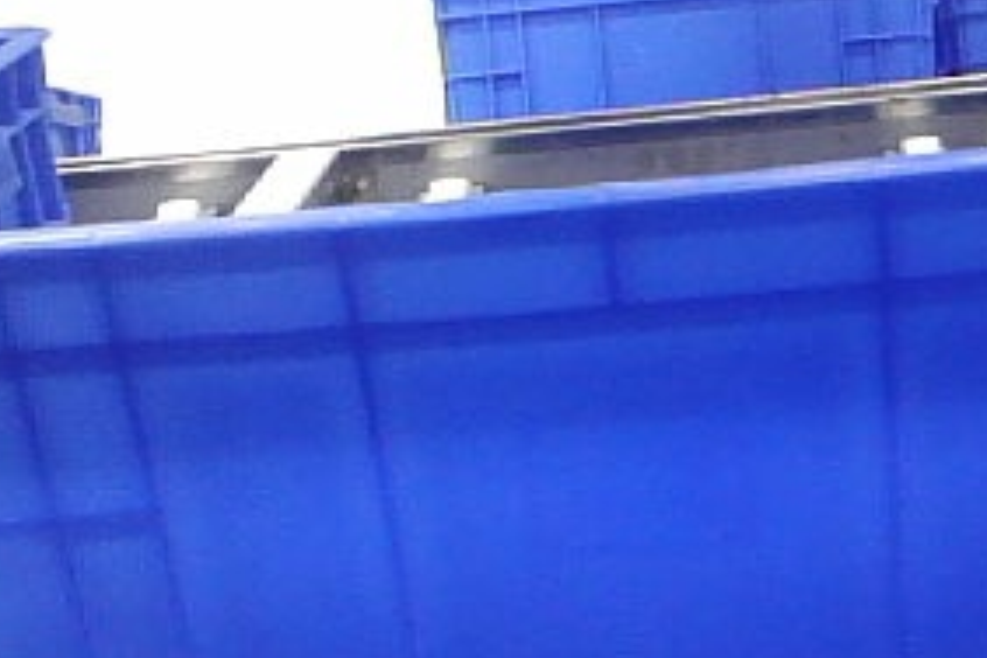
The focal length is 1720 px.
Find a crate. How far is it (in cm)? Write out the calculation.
Position in the image: (813, 15)
Edge pixels: (441, 55), (932, 5)
Span in the image = √((932 - 441)² + (55 - 5)²) = 494 px
Real span ≈ 42.2 cm
Depth = focal length · real span / span in the image = 1720 · 42.2 / 494 = 146.9 cm
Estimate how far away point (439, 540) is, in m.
0.478
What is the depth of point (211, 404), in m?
0.465
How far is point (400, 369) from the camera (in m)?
0.458
